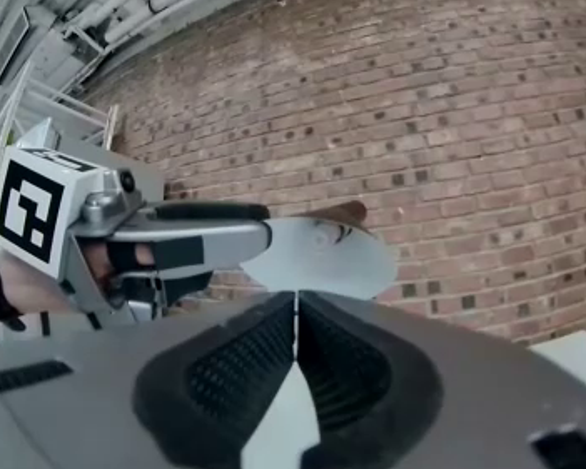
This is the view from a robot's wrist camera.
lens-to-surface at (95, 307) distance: 14.8 cm.
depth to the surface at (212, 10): 107.7 cm.
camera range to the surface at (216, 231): 16.3 cm.
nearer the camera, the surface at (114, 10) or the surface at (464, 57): The surface at (464, 57).
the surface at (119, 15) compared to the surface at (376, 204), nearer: The surface at (376, 204).
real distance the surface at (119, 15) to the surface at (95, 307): 204.0 cm.
